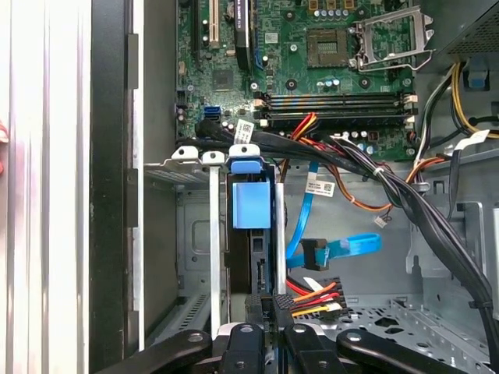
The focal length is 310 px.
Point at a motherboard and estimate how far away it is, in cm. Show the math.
Pixel: (267, 62)
Opposite edges: (178, 80), (412, 80)
Size in pixels = 412 - 178 = 234 px
True size ~ 24.2 cm
Depth = focal length * true size / size in pixels = 310 * 24.2 / 234 = 32.1 cm
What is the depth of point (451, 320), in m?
0.263
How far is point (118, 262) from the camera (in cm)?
16.0
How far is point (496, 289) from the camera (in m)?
0.166
